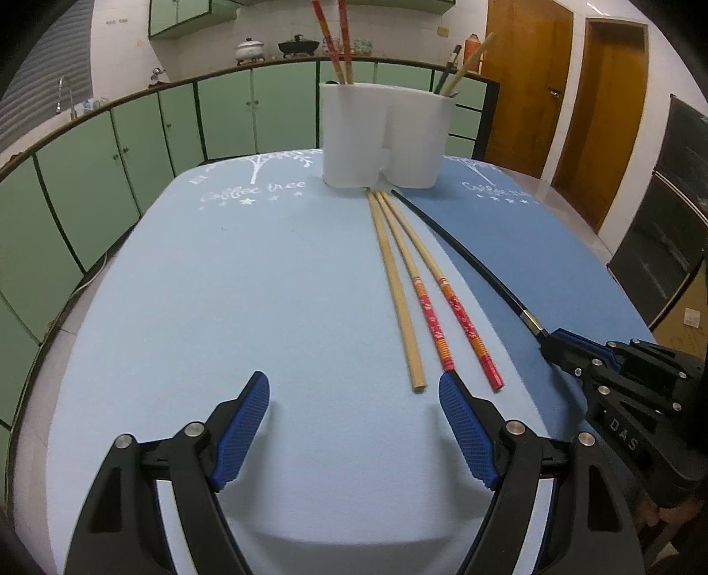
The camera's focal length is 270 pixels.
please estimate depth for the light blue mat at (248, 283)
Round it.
Depth: 0.19 meters.
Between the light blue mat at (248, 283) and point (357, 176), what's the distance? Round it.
My estimate is 0.18 meters.
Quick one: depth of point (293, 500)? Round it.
It's 0.10 meters away.
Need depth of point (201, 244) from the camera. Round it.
The depth is 0.22 meters.
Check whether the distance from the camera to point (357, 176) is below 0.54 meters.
Yes
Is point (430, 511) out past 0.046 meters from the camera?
Yes
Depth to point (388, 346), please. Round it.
The camera is 0.16 meters from point (388, 346).
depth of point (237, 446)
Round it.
0.07 meters, roughly.
